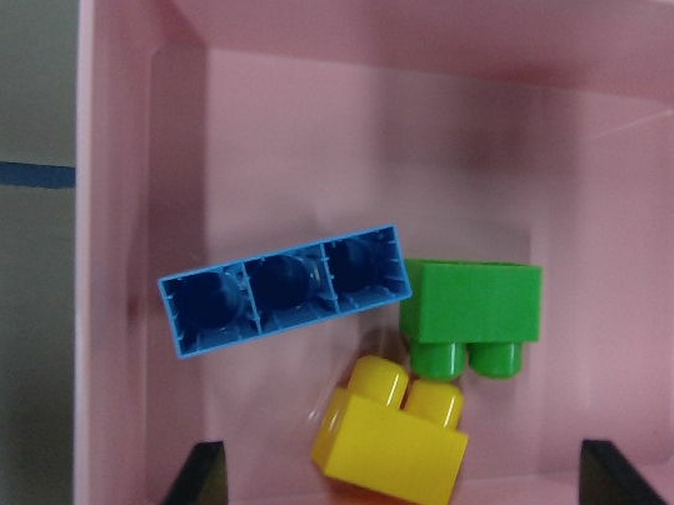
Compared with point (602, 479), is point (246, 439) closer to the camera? no
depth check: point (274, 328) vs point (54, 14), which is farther point (54, 14)
